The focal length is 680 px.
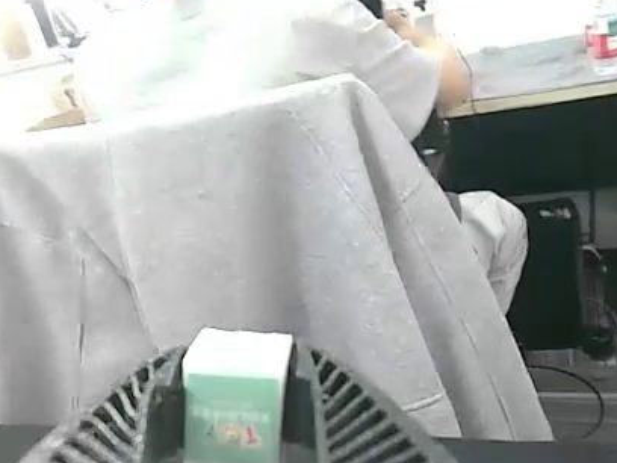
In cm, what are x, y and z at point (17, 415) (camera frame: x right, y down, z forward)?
(-27.2, 17.2, 62.6)

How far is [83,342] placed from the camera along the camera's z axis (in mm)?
641

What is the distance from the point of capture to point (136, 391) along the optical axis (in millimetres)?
111

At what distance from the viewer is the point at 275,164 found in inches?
22.29

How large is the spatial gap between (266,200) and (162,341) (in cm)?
16.7

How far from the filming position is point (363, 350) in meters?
0.59

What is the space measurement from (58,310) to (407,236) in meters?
0.34

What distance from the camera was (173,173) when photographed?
0.57m

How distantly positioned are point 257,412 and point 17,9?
2.47 meters

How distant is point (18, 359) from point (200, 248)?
0.21 m

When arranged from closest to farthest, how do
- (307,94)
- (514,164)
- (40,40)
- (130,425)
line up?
1. (130,425)
2. (307,94)
3. (514,164)
4. (40,40)

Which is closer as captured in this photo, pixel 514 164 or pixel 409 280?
pixel 409 280

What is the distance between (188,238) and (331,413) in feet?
1.61

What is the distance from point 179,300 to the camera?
60.5 cm

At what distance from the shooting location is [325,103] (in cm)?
55.4

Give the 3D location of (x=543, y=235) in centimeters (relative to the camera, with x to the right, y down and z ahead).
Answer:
(43.0, 0.7, 127.6)

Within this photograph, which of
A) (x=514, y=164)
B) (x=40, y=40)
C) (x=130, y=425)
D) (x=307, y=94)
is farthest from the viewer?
(x=40, y=40)

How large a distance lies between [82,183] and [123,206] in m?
0.05

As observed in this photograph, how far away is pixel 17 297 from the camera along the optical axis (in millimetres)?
624

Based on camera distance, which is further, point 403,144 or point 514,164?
point 514,164

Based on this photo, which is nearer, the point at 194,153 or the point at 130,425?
the point at 130,425

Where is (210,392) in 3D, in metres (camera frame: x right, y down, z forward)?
(-0.017, 0.028, 0.119)

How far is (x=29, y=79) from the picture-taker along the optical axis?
7.431 ft
